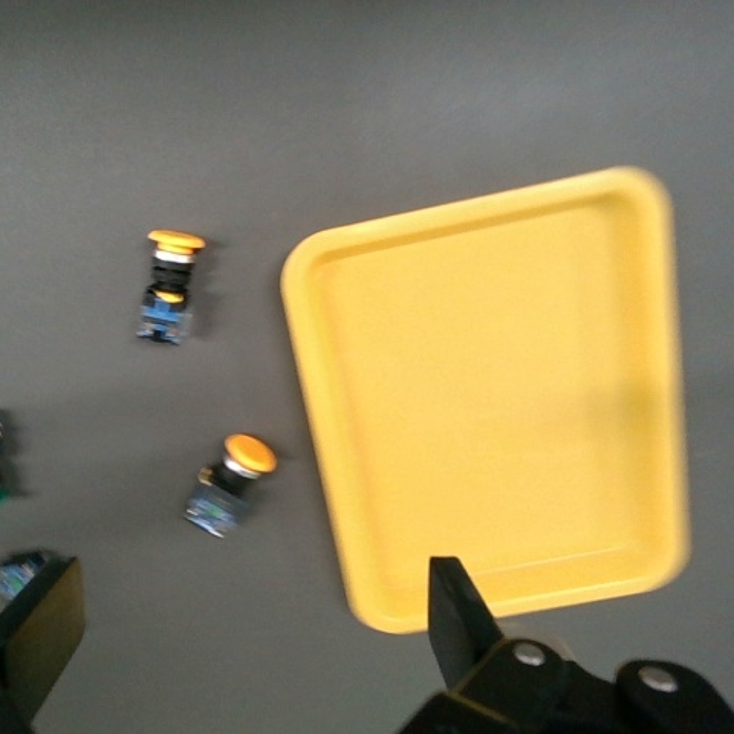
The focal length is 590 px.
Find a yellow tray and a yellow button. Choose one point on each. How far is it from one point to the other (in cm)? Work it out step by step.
Yellow tray: at (487, 343), depth ≈ 45.3 cm
Yellow button: at (245, 450), depth ≈ 46.1 cm
Gap across the image ≈ 20.3 cm
Depth gap = 46.1 - 45.3 = 0.8 cm
Straight-line distance = sqrt(gap across the image^2 + depth gap^2) = sqrt(20.3^2 + 0.8^2) = 20.3 cm
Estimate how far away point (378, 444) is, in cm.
47.7
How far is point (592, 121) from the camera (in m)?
0.411
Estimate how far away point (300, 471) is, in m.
0.487
